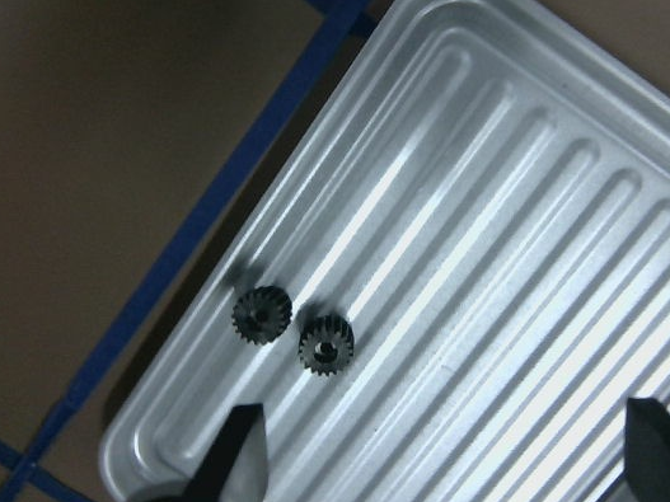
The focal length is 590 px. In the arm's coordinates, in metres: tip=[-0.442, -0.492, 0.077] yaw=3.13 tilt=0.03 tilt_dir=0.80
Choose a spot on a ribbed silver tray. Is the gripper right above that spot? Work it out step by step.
Ribbed silver tray: at (540, 247)
Where the gripper would land: (431, 319)
Offset right in the picture ≈ 0.043 m
Offset up in the picture ≈ 0.028 m
Picture right, in the arm's axes = (cos(yaw), sin(yaw)) = (cos(3.13), sin(3.13)) = (-1.000, 0.012)
Picture up, in the arm's axes = (-sin(yaw), cos(yaw)) = (-0.012, -1.000)
Move = offset right × picture right + offset up × picture up = 0.043 × (-1.000, 0.012) + 0.028 × (-0.012, -1.000) = (-0.043, -0.027) m
Goal = tip + move = (-0.442, -0.492) + (-0.043, -0.027) = (-0.485, -0.519) m
Length of the move = √((-0.043)² + (-0.027)²) = 0.051 m
Lined up (within 0.02 m)? 0.051 ≥ 0.02, so no
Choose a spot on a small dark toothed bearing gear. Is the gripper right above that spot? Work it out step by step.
Small dark toothed bearing gear: at (326, 341)
Where the gripper would land: (431, 319)
Offset right in the picture ≈ -0.042 m
Offset up in the picture ≈ -0.005 m
Picture right, in the arm's axes = (cos(yaw), sin(yaw)) = (cos(3.13), sin(3.13)) = (-1.000, 0.012)
Picture up, in the arm's axes = (-sin(yaw), cos(yaw)) = (-0.012, -1.000)
Move = offset right × picture right + offset up × picture up = -0.042 × (-1.000, 0.012) + (-0.005) × (-0.012, -1.000) = (0.042, 0.004) m
Goal = tip + move = (-0.442, -0.492) + (0.042, 0.004) = (-0.400, -0.488) m
Length of the move = √(0.042² + 0.004²) = 0.042 m
Lined up (within 0.02 m)? 0.042 ≥ 0.02, so no
